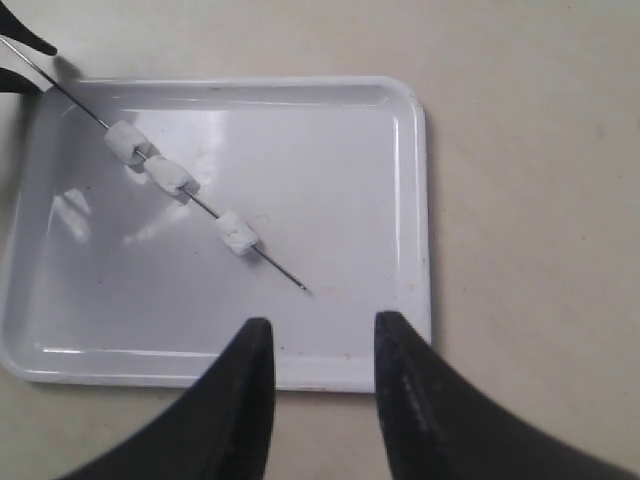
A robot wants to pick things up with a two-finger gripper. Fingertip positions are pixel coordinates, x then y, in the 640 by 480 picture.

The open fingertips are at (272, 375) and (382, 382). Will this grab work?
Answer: Yes

